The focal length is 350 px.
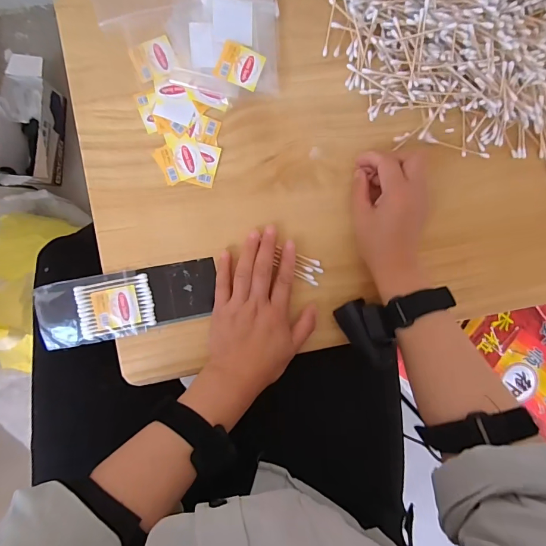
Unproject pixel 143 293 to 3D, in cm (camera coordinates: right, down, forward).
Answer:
(-13.2, 2.0, 36.6)

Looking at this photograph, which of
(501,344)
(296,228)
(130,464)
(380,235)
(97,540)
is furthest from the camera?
(501,344)

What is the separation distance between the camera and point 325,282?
383 mm

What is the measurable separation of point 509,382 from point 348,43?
977 mm

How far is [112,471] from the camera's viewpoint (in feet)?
0.913

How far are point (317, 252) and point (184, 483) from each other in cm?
23.9

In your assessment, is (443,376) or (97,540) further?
(443,376)

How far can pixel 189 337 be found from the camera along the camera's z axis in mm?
377

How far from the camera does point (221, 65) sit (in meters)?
0.348

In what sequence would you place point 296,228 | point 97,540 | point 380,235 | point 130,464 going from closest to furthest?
point 97,540 < point 130,464 < point 380,235 < point 296,228

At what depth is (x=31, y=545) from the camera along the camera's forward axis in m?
0.225

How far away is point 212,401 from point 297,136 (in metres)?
0.278

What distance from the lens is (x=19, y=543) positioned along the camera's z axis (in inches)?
8.84

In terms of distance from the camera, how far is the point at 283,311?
357 mm

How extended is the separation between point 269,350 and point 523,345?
0.936m

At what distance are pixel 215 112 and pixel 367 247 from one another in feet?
0.691

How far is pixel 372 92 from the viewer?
37.0 centimetres

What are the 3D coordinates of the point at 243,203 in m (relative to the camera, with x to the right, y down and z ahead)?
(-0.031, -0.075, 0.376)

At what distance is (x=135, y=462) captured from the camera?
0.937 ft

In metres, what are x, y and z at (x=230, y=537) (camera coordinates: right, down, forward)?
(-0.025, 0.159, 0.220)

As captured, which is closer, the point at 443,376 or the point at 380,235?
the point at 443,376

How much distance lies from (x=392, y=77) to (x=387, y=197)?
0.438ft

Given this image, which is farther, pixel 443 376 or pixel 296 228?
pixel 296 228
